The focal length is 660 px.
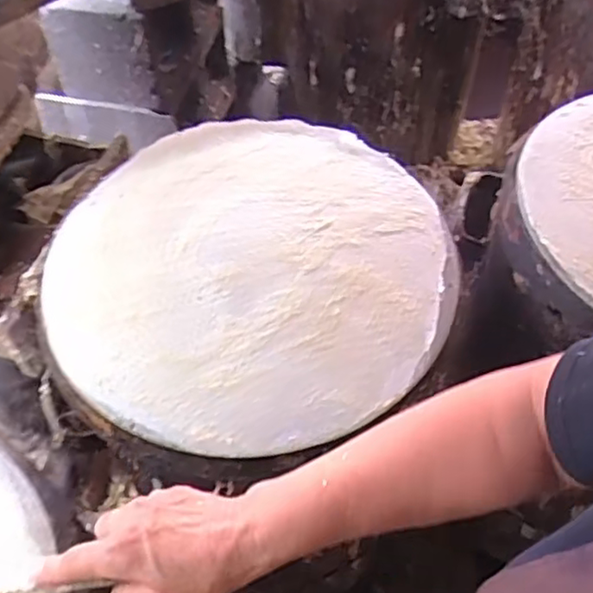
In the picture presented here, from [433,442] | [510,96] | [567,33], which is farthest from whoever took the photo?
[510,96]

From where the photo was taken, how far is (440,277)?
0.605 m

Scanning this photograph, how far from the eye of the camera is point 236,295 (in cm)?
58.8

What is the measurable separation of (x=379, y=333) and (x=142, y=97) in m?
0.820

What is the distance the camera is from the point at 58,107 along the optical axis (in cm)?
125.0

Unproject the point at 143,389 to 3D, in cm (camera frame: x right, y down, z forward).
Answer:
(-12.6, 7.7, 54.8)

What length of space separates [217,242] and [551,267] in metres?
0.313

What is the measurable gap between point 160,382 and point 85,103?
854 mm

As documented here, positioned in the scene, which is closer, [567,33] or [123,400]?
[123,400]

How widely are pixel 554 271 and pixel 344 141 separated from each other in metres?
0.254

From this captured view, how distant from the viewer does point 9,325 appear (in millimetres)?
781

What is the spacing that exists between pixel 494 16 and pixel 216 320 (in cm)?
86.1

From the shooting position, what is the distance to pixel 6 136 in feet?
2.984

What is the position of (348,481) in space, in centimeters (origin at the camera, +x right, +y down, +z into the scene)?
(3.1, 11.0, 39.3)

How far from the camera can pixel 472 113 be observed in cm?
141.7

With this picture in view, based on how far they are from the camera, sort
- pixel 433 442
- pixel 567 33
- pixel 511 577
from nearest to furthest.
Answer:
pixel 511 577
pixel 433 442
pixel 567 33

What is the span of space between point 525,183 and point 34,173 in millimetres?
679

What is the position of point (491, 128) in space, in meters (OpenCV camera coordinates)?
(0.422, -0.364, 1.433)

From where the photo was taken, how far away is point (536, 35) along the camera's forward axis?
3.733 feet

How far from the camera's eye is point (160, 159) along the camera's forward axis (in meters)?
0.714

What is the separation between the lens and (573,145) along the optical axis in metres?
0.689

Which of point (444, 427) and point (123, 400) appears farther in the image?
point (123, 400)

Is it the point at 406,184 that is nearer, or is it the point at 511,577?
the point at 511,577
